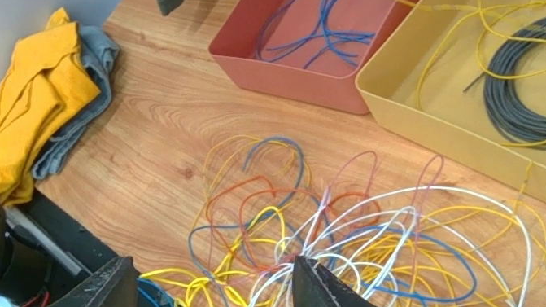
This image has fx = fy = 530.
you're the gripper. is the red tray @ (273, 72) less than 30 cm from your fingertips? Write 1 for yes and 0 for no.
Answer:
0
Does reaching the yellow tray @ (482, 158) mean moving the hand left or right?
Answer:
Right
How far does the TCP still need to travel forward to reach the level of the yellow tray @ (482, 158)?
Answer:
19.1 cm
